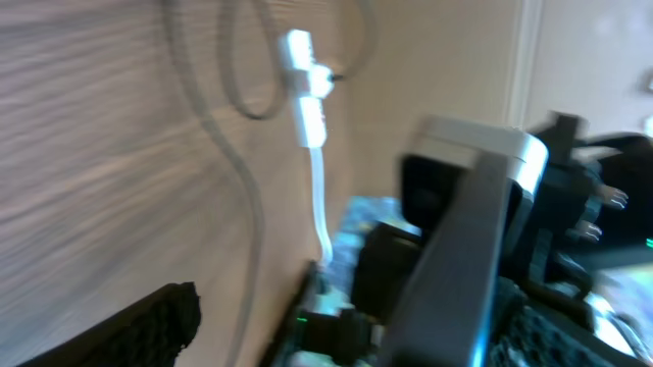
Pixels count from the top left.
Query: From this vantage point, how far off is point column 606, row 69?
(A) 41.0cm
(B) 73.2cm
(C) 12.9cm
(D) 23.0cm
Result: (B) 73.2cm
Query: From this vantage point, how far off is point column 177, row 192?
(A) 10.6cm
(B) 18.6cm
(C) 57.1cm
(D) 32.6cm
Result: (D) 32.6cm
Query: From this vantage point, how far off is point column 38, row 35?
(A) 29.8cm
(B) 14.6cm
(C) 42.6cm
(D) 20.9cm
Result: (D) 20.9cm
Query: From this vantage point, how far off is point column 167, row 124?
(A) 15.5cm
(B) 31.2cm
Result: (B) 31.2cm
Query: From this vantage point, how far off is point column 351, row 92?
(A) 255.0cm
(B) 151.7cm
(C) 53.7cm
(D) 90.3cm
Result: (D) 90.3cm
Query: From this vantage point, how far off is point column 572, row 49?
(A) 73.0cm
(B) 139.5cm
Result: (A) 73.0cm
